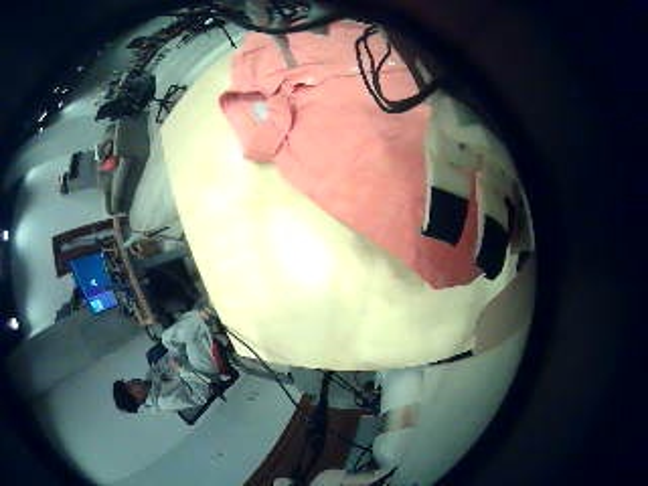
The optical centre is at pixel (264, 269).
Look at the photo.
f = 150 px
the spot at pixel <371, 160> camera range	4.9 inches.
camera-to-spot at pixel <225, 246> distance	11.7 inches.
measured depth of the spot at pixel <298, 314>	10.2 inches.
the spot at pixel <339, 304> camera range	8.5 inches.
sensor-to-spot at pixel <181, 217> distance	13.9 inches.
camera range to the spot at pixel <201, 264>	14.3 inches.
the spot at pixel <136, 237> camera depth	28.8 inches.
